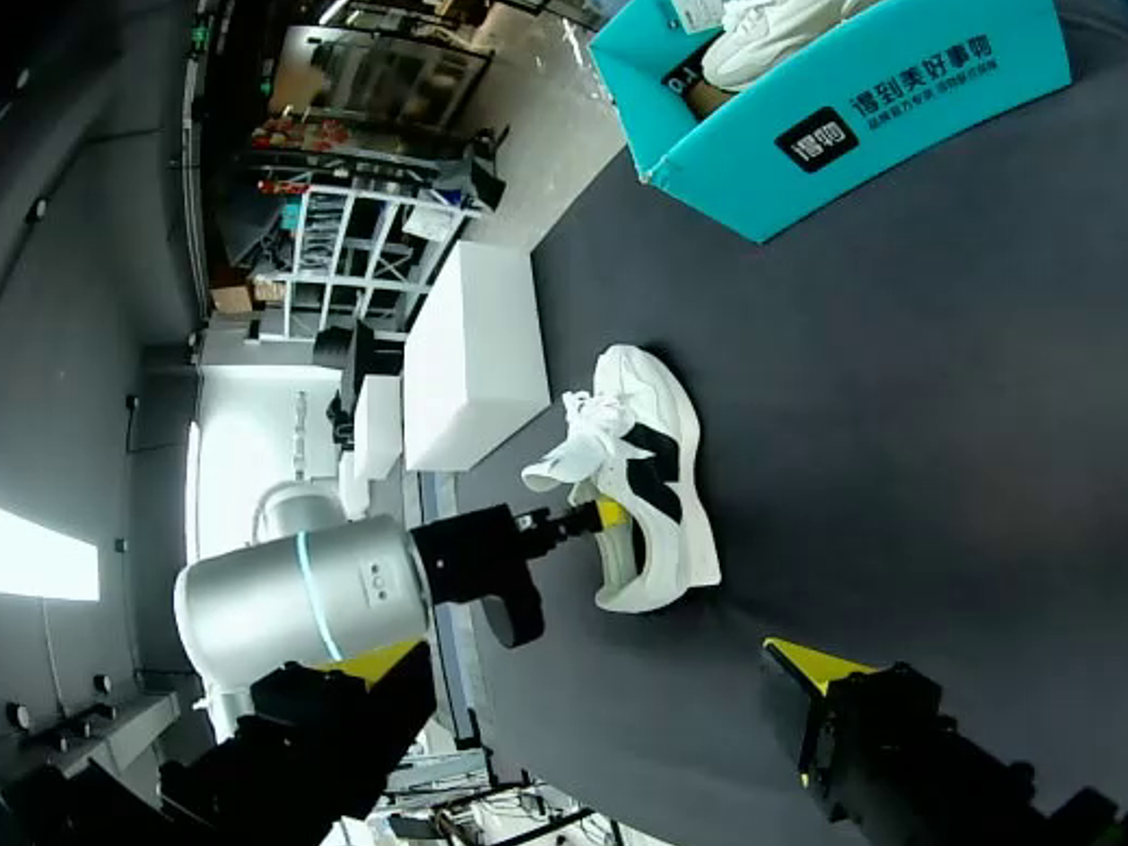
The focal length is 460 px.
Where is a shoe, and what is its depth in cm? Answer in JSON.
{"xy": [631, 446], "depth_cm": 44.0}
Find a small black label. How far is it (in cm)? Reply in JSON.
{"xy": [822, 135], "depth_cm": 24.0}
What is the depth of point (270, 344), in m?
3.95
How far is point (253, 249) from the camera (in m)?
2.56
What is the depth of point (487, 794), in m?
1.93
